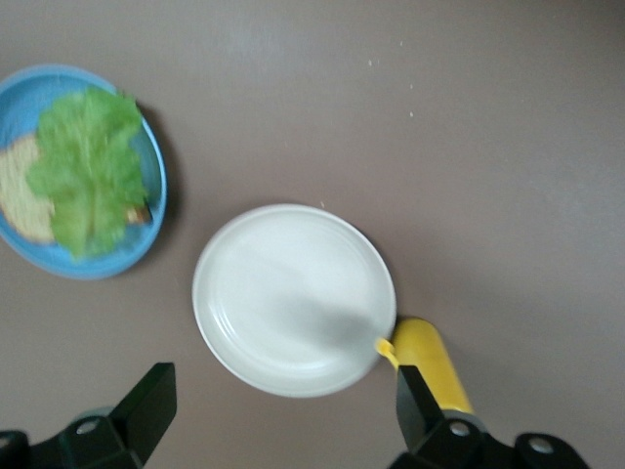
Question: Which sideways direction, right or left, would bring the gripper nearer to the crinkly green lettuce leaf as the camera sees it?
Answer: left

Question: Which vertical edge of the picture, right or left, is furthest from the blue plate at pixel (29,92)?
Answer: right

